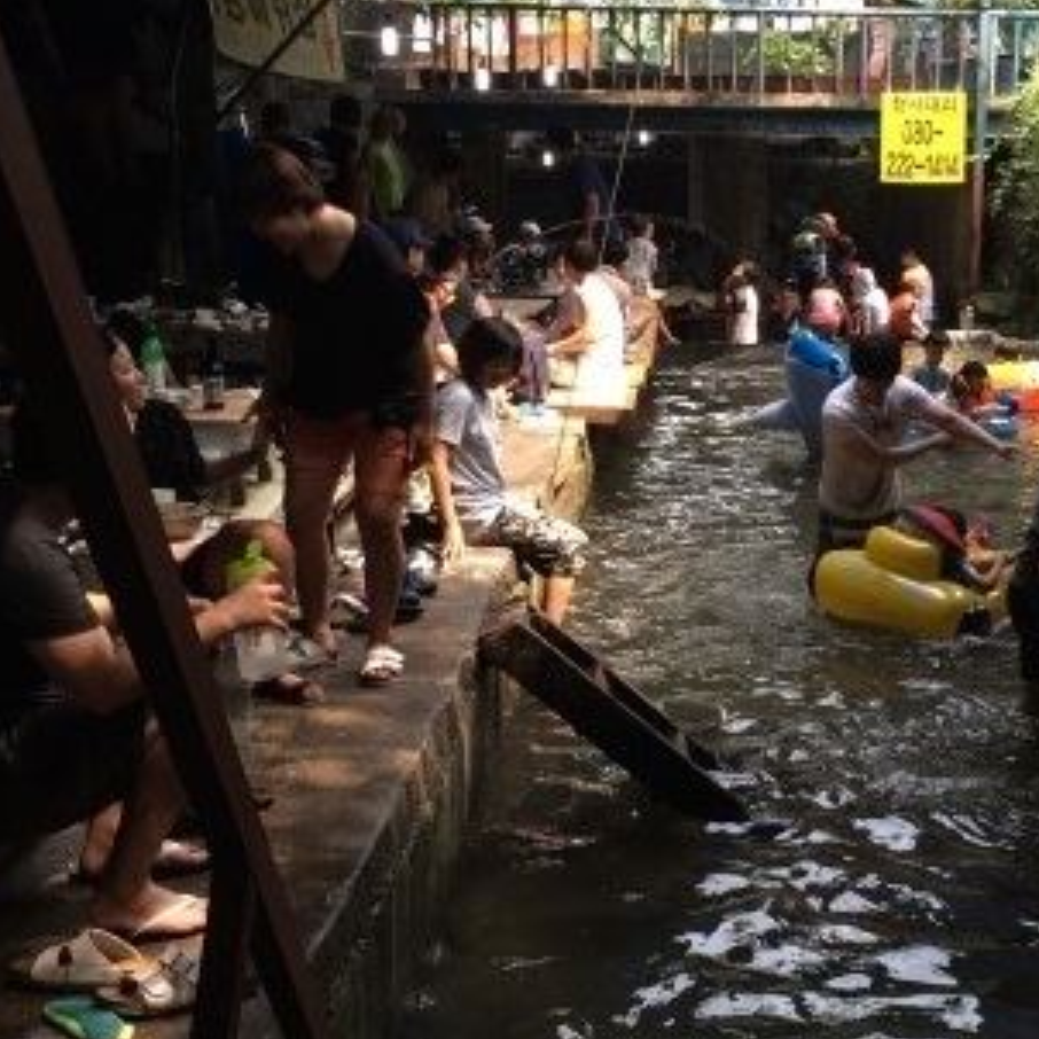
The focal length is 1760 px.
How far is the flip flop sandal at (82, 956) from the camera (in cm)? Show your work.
Edges: (12, 969), (153, 960)
Real size ≈ 31.7 cm
Apparent size = √((153 - 12)² + (969 - 960)²) = 141 px
Distance = focal length · real size / apparent size = 1760 · 31.7 / 141 = 395.7 cm
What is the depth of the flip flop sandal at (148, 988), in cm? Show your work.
Edges: (96, 999), (199, 976)
Real size ≈ 23.2 cm
Apparent size = √((199 - 96)² + (999 - 976)²) = 106 px
Distance = focal length · real size / apparent size = 1760 · 23.2 / 106 = 385.2 cm
